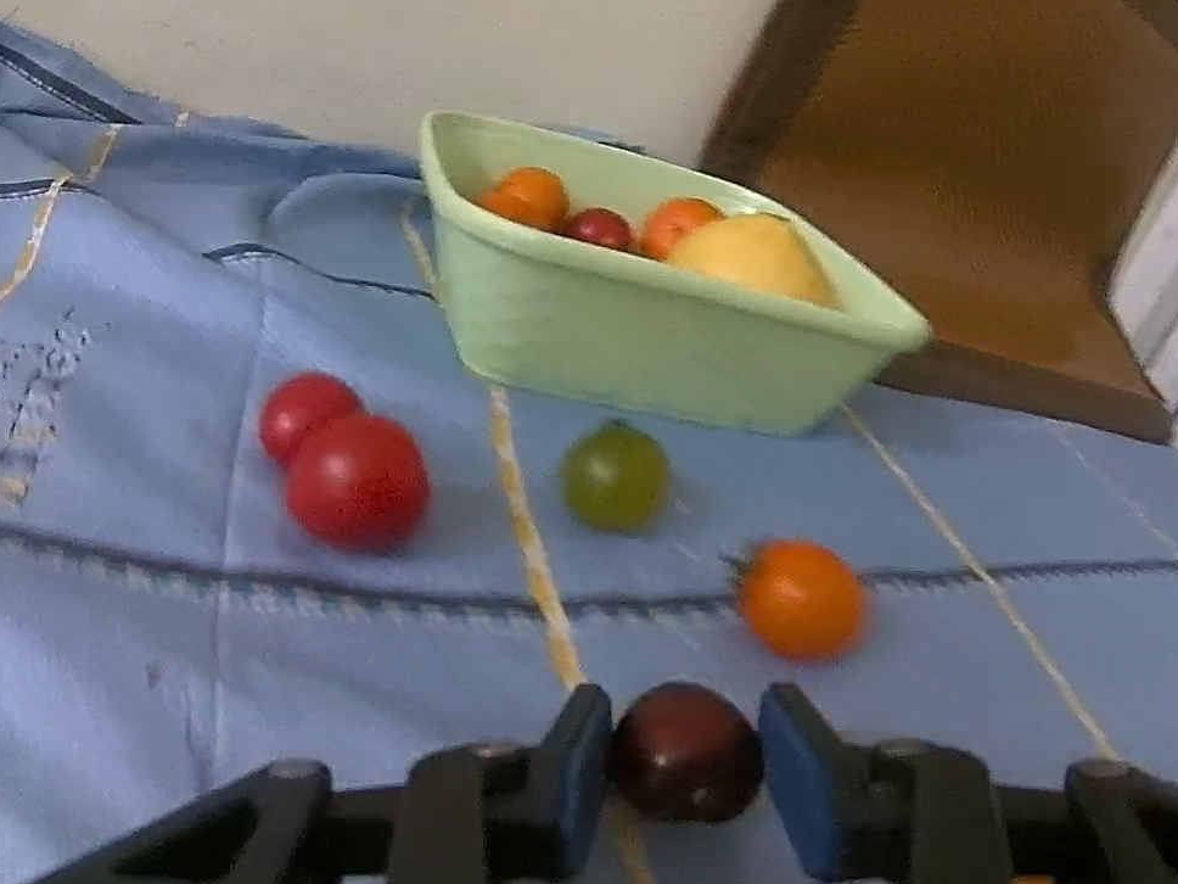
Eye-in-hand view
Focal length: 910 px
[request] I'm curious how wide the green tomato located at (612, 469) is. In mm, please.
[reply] 27
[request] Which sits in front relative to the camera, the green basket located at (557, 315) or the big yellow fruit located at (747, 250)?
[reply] green basket
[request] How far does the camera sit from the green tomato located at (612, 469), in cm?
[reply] 21.9
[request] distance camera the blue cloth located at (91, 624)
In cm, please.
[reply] 13.8
